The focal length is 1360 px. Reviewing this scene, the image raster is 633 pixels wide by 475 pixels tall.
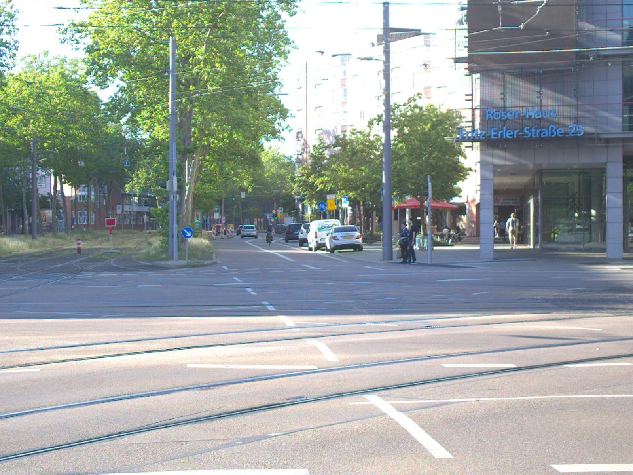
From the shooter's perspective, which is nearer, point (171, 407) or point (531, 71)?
point (171, 407)

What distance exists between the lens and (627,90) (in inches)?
2127

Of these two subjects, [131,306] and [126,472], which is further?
[131,306]

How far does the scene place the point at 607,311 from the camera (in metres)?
24.4

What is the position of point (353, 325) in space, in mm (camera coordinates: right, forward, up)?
(584, 21361, -1377)

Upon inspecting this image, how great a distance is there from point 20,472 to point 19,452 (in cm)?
80

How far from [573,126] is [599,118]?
1092 millimetres

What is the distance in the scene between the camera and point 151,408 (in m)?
11.6

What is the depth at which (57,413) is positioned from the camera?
11.5m

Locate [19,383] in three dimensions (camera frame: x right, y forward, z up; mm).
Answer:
(-2880, 13129, -1407)

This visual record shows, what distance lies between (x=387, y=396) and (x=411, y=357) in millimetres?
3546

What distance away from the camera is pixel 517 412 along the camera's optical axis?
11.1 m

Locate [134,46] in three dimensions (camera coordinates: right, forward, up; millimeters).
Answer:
(-8038, 59678, 8372)

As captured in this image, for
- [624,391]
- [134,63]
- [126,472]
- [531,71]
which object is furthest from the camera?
[134,63]

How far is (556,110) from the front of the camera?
55175 mm

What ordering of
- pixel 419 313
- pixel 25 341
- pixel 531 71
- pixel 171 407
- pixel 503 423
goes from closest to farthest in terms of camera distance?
pixel 503 423
pixel 171 407
pixel 25 341
pixel 419 313
pixel 531 71

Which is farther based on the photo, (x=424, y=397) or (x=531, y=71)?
(x=531, y=71)

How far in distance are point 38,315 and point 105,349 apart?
6.70m

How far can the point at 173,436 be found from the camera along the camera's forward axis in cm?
1010

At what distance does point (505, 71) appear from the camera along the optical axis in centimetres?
5476

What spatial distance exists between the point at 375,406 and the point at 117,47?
48.2 meters

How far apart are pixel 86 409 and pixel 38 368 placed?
3413mm

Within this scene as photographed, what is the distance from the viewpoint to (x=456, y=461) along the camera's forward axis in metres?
8.89
